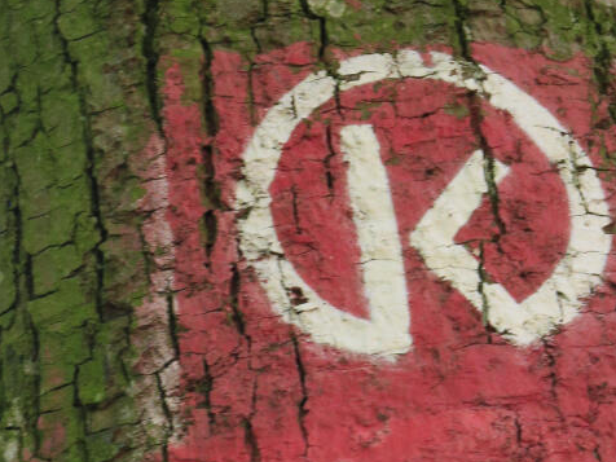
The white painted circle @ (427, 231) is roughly 94 millimeters across.
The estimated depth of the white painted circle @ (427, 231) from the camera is 461 millimeters.
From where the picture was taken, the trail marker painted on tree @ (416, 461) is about 440 millimeters away.
